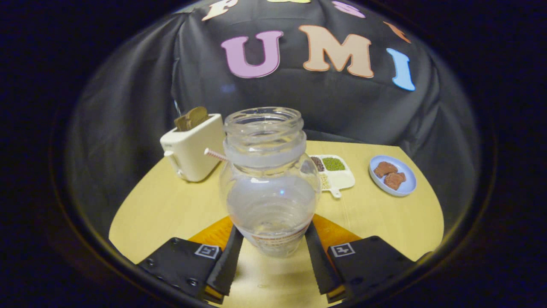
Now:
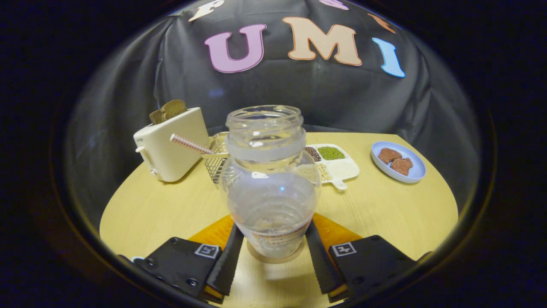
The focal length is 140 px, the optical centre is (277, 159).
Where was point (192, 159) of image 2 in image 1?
[213, 162]
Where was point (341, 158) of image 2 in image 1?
[341, 169]
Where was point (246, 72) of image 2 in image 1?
[262, 78]
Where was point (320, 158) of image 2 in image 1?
[324, 168]
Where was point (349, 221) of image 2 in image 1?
[339, 223]
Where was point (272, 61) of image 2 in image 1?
[287, 70]
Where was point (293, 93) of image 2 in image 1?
[306, 102]
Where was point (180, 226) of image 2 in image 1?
[205, 220]
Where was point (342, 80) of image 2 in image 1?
[352, 92]
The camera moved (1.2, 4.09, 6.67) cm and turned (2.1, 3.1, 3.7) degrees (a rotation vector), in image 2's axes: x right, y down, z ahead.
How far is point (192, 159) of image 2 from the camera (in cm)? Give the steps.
Match in image 1: (213, 162)
Lens distortion: too large to triangulate
Estimated depth ≈ 34.1 cm
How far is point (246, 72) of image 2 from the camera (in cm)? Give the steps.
Match in image 1: (262, 78)
Lens distortion: too large to triangulate
Estimated depth ≈ 49.0 cm
